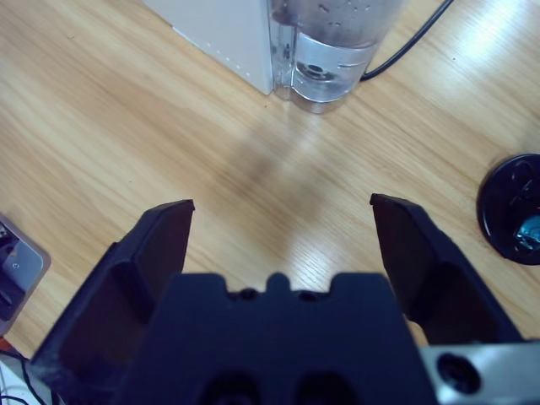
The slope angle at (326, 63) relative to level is 87°.
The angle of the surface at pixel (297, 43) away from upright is 6°.
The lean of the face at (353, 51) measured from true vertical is 4°.
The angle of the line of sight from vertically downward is 5°.
